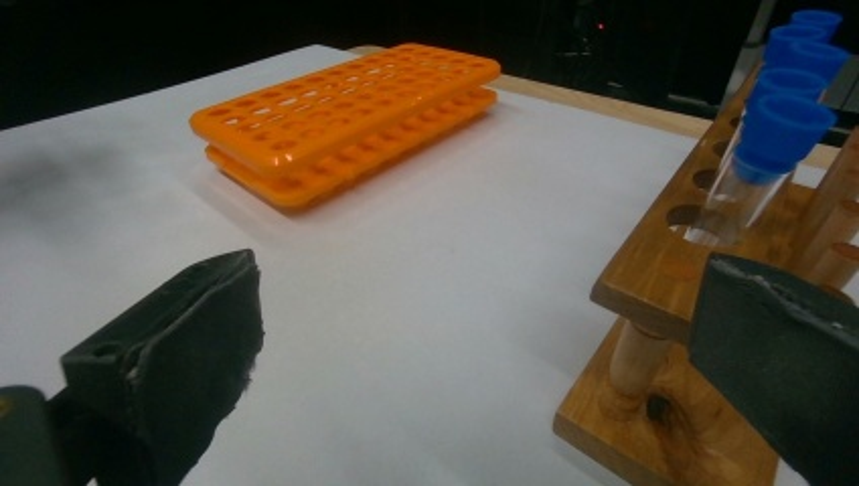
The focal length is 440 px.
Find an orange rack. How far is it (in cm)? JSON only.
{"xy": [310, 132], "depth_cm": 30.3}
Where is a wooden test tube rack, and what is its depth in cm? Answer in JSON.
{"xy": [645, 418], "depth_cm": 16.2}
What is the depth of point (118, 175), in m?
0.366
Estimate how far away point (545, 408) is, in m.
0.184
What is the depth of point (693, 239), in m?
0.137
